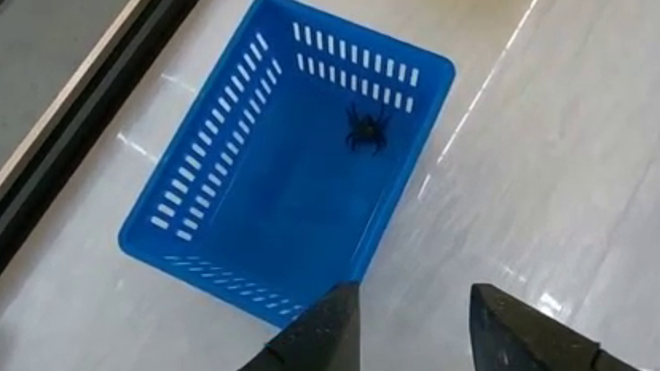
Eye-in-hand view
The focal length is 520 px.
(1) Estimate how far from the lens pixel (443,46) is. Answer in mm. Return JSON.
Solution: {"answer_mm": 326}
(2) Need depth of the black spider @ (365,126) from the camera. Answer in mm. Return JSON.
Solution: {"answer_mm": 307}
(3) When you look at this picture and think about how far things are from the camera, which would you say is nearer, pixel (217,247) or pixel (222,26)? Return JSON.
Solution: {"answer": "pixel (217,247)"}
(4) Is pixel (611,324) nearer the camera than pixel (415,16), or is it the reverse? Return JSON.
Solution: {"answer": "pixel (611,324)"}
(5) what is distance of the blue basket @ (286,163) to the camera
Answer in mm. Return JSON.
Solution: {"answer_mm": 310}
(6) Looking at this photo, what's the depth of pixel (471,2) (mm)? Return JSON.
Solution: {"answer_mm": 333}
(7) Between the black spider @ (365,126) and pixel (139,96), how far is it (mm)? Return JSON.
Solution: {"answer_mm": 147}
